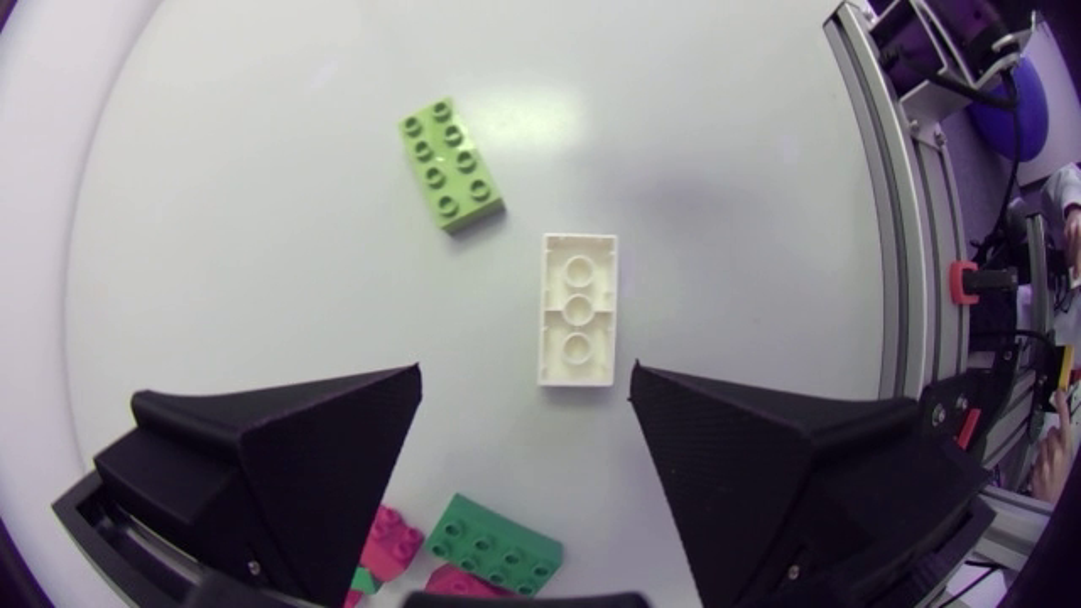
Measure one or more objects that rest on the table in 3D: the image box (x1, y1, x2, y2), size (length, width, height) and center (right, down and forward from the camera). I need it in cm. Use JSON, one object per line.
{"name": "light green toy brick", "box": [424, 495, 562, 596], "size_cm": [6.3, 3.8, 2.2], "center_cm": [-2.0, 12.3, 16.6]}

